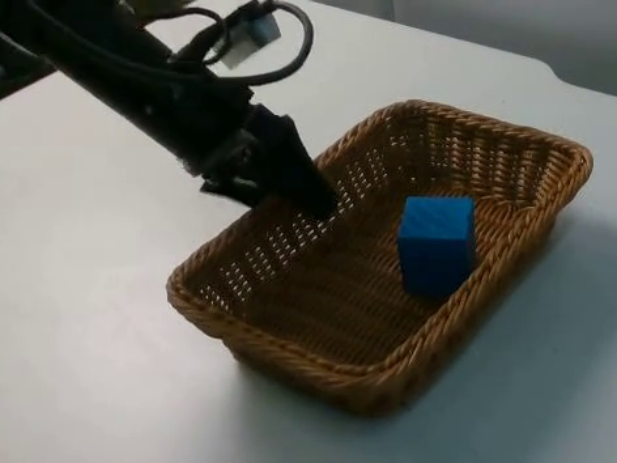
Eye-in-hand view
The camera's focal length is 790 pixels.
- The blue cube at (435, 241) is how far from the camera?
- 0.559 meters.
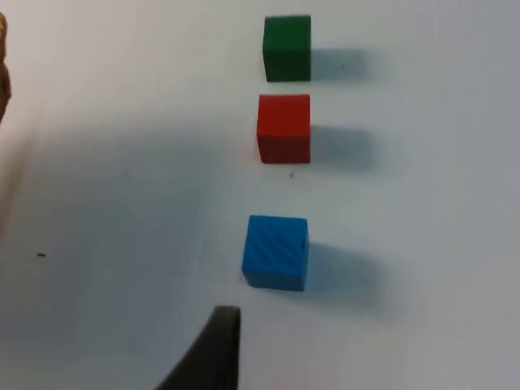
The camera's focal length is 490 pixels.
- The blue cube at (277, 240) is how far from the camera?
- 0.403 meters.
